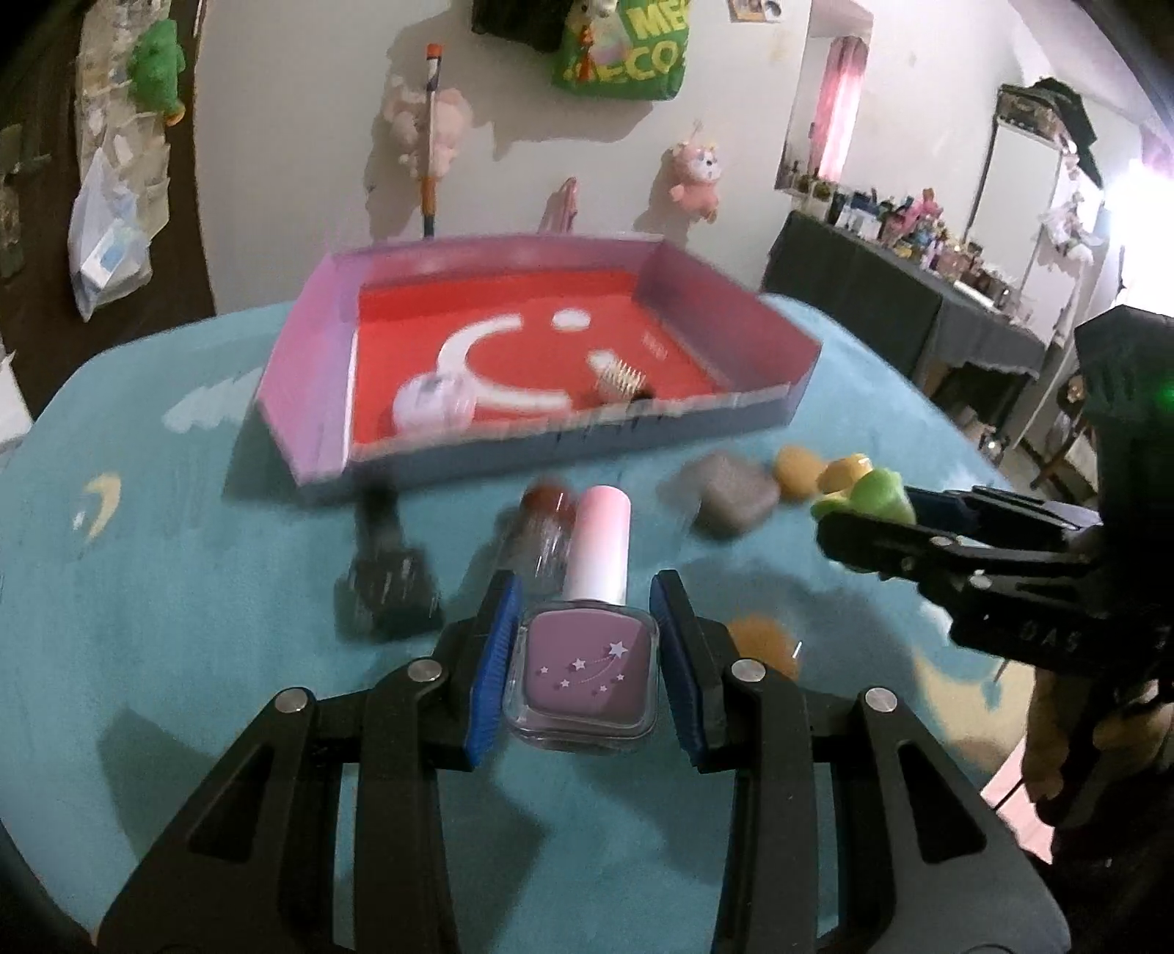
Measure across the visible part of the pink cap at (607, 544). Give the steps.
Physical size: about 1.6 cm
Edge pixels: (570, 541), (628, 546)
Size in pixels = sqrt((628 - 570)^2 + (546 - 541)^2) = 58 px
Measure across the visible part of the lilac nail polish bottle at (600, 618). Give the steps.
Physical size: about 3.0 cm
Edge pixels: (527, 616), (653, 620)
Size in pixels = sqrt((653 - 527)^2 + (620 - 616)^2) = 126 px
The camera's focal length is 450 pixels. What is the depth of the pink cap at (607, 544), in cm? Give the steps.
Distance from the camera = focal length * physical size / size in pixels = 450 * 1.6 / 58 = 12.4 cm
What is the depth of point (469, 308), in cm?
36.6
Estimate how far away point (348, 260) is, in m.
0.307
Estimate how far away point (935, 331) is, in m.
0.856
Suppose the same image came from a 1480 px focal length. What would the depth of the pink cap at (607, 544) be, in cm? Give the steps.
Distance from the camera = focal length * physical size / size in pixels = 1480 * 1.6 / 58 = 40.8 cm
